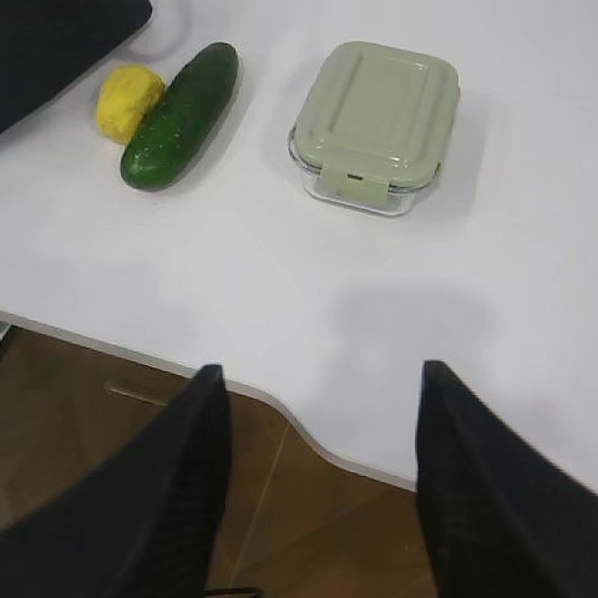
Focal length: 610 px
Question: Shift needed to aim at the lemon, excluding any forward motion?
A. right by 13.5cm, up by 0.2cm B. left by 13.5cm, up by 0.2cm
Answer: B

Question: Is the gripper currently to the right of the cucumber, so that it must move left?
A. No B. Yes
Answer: B

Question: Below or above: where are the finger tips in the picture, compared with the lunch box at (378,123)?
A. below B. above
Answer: A

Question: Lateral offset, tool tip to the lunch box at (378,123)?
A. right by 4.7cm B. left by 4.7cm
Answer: A

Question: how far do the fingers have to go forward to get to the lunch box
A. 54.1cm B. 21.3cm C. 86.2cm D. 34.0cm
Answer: D

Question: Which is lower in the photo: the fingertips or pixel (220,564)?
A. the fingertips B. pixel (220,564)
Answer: B

